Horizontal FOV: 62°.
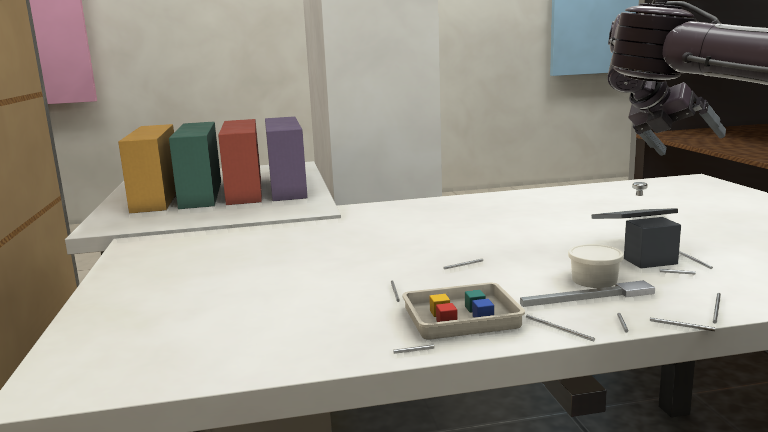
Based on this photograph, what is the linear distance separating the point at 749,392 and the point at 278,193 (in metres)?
1.736

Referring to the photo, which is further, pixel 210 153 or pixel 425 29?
pixel 425 29

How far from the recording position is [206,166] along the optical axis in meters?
1.776

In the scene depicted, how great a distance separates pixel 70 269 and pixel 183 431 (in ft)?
7.407

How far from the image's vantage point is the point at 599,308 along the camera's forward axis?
3.454ft

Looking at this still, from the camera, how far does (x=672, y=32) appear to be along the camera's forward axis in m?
0.805

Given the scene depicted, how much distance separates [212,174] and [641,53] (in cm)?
129.0

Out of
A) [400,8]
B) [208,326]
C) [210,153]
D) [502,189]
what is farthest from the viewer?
[502,189]

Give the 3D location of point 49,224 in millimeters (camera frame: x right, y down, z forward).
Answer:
(-1350, 34, 2601)

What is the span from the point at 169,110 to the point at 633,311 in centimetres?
427.1

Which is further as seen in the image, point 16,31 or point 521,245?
point 16,31

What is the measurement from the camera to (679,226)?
1.212m

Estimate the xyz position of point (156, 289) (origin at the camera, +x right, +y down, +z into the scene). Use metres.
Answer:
(-0.432, 0.140, 1.224)

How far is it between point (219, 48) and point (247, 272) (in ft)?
12.275

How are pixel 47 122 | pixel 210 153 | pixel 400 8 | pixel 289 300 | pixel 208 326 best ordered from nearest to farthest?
1. pixel 208 326
2. pixel 289 300
3. pixel 210 153
4. pixel 400 8
5. pixel 47 122

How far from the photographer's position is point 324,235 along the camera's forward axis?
1522 millimetres

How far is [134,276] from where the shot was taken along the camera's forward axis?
130.0 centimetres

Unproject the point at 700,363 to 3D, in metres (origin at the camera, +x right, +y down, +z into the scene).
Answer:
(1.188, 0.554, 2.419)

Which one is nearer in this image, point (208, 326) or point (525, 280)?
point (208, 326)

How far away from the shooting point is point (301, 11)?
4.712 m

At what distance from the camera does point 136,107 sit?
4664mm

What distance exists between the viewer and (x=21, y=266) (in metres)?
2.277

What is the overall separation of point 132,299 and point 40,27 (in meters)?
3.899
